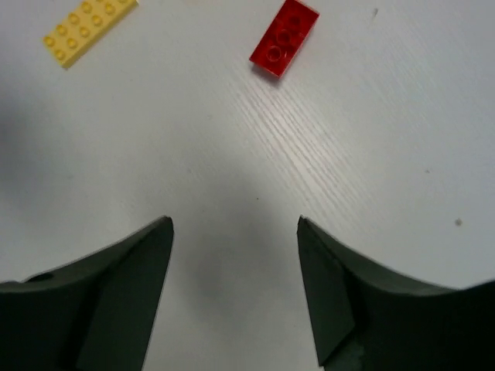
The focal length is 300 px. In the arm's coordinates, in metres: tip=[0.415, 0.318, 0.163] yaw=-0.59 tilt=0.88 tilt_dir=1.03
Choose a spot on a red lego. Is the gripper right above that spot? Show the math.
Red lego: pixel (291, 26)
Going straight down, the gripper lands at: (250, 206)
Error right in the picture ≈ 0.035 m
Error up in the picture ≈ 0.153 m
Picture right, in the arm's axes = (cos(yaw), sin(yaw)) = (cos(-0.59), sin(-0.59)) = (0.831, -0.556)
Picture up, in the arm's axes = (-sin(yaw), cos(yaw)) = (0.556, 0.831)
Move = error right × picture right + error up × picture up = 0.035 × (0.831, -0.556) + 0.153 × (0.556, 0.831) = (0.114, 0.108) m
Goal = tip + move = (0.415, 0.318) + (0.114, 0.108) = (0.529, 0.426) m
Distance to move = √(0.114² + 0.108²) = 0.157 m
Lined up (within 0.02 m)? 0.157 ≥ 0.02, so no
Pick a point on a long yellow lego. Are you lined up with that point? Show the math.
Long yellow lego: pixel (85, 25)
Going straight down, the gripper lands at: (250, 206)
Error right in the picture ≈ -0.156 m
Error up in the picture ≈ 0.168 m
Picture right, in the arm's axes = (cos(yaw), sin(yaw)) = (cos(-0.59), sin(-0.59)) = (0.831, -0.556)
Picture up, in the arm's axes = (-sin(yaw), cos(yaw)) = (0.556, 0.831)
Move = error right × picture right + error up × picture up = -0.156 × (0.831, -0.556) + 0.168 × (0.556, 0.831) = (-0.036, 0.226) m
Goal = tip + move = (0.415, 0.318) + (-0.036, 0.226) = (0.379, 0.544) m
Distance to move = √((-0.036)² + 0.226²) = 0.229 m
Lined up (within 0.02 m)? 0.229 ≥ 0.02, so no
